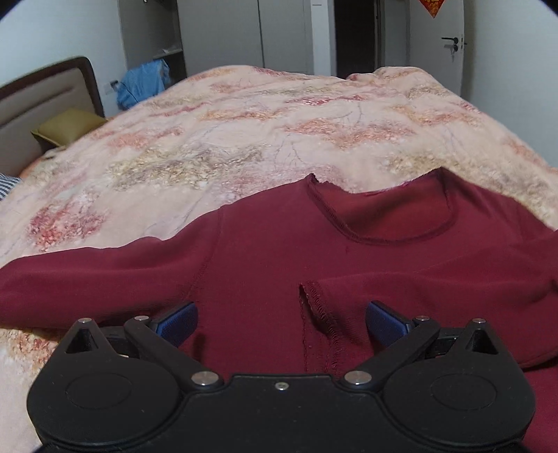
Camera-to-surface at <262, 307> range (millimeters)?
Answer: 166
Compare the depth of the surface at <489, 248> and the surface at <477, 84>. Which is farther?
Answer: surface at <477, 84>
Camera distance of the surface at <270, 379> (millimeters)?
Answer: 61
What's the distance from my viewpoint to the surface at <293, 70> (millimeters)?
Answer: 2148
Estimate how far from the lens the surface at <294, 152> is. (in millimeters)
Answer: 396
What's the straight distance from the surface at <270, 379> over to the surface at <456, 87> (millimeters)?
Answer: 2248
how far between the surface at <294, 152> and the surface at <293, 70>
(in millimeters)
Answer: 2325
